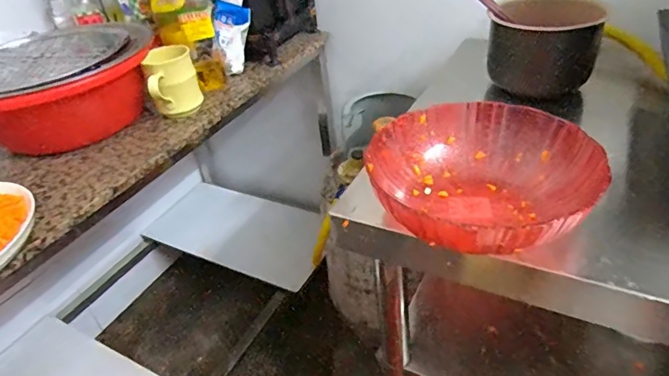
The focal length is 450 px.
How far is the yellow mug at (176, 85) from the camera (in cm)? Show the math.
Edge pixels: (161, 46), (182, 116)
Physical size ≈ 12.6 cm
Size in the image = √((182 - 161)² + (116 - 46)²) = 73 px
Depth = focal length × physical size / size in the image = 450 × 12.6 / 73 = 77.7 cm
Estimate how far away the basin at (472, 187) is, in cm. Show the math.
Edge pixels: (368, 177), (612, 177)
Physical size ≈ 26.5 cm
Size in the image = 612 - 368 = 244 px
Depth = focal length × physical size / size in the image = 450 × 26.5 / 244 = 48.9 cm
